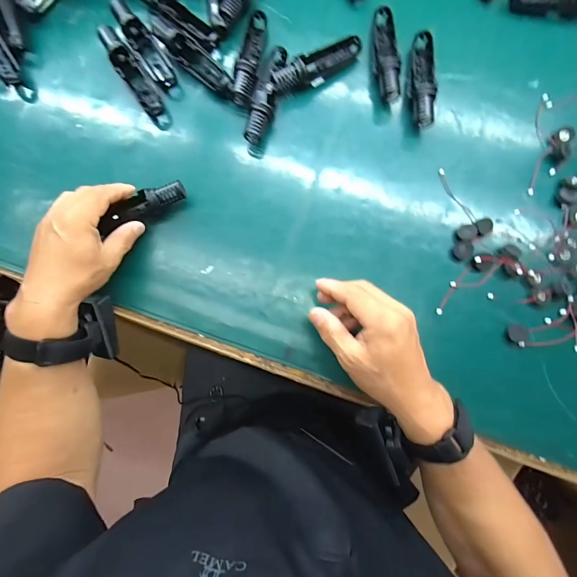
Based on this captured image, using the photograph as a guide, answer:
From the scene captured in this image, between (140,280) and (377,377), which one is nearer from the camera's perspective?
(377,377)

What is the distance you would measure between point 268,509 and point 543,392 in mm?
327

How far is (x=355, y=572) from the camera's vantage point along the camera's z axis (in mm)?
230

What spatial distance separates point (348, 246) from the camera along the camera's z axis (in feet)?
1.23

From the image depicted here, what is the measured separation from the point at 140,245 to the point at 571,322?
0.50m

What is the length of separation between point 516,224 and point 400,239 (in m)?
0.14

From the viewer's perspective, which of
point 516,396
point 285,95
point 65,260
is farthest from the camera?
point 285,95

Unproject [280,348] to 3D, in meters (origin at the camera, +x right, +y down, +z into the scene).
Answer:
(-0.009, 0.070, 0.362)

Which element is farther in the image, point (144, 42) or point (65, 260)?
point (144, 42)

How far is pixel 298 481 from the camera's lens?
32.2 centimetres

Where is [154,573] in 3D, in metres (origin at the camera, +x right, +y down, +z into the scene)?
(-0.087, 0.185, 0.202)

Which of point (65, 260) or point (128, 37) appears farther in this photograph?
point (128, 37)

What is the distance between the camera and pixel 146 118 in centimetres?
40.9

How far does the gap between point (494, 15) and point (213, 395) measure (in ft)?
2.21

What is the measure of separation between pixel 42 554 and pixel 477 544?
351 mm

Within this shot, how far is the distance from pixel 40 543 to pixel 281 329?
261 millimetres

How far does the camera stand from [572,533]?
3.031 ft

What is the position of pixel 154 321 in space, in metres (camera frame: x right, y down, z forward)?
(-0.158, 0.039, 0.368)

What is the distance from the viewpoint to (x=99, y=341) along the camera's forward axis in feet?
1.11

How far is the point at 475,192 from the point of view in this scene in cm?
37.7

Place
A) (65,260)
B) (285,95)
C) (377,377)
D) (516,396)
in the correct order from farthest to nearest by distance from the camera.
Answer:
(285,95) > (516,396) > (65,260) > (377,377)

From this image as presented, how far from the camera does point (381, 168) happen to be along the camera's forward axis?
0.38 meters

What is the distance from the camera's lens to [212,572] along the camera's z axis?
0.20m
